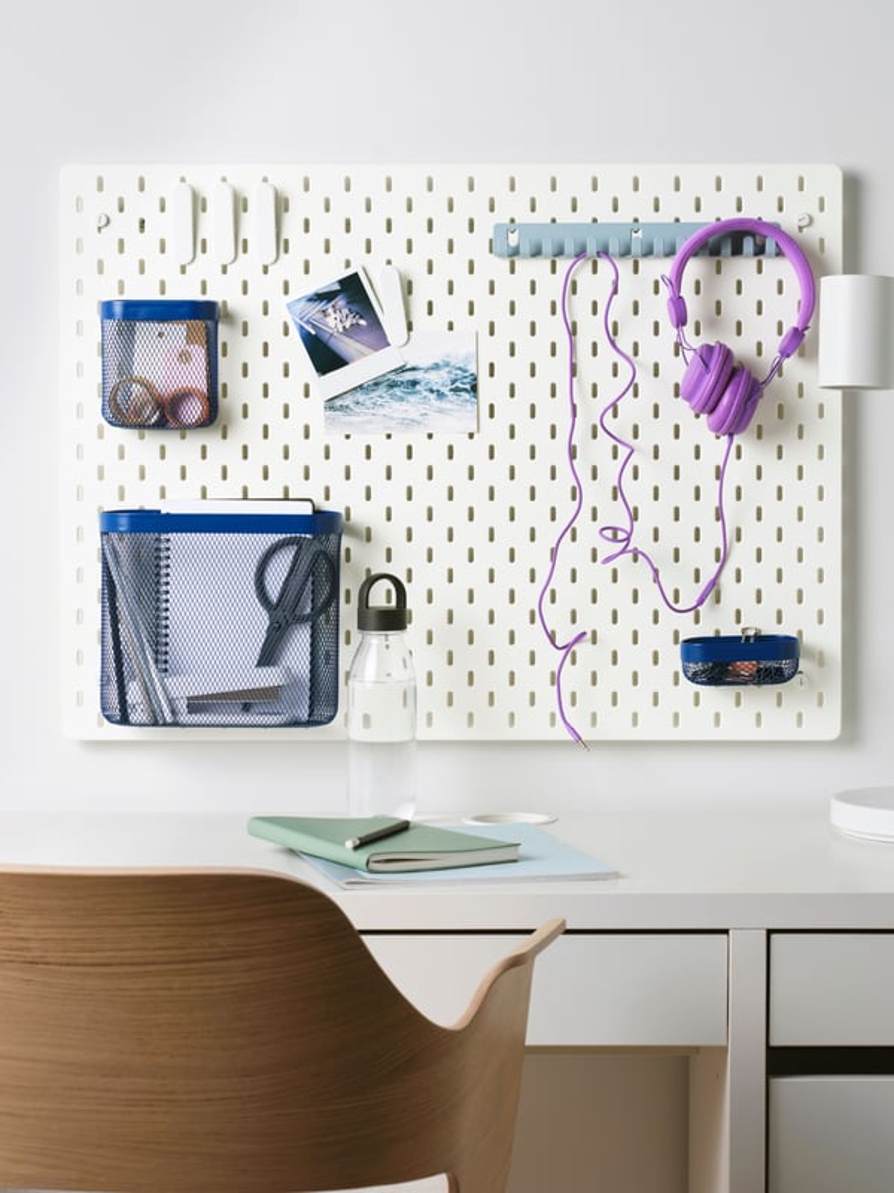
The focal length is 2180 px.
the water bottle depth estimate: 2.1m
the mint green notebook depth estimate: 1.8m
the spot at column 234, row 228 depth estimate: 2.1m
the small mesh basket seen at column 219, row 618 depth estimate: 2.1m
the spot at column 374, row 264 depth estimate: 2.1m
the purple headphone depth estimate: 2.1m
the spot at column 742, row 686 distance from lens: 2.1m
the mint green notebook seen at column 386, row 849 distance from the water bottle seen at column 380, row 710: 0.3m
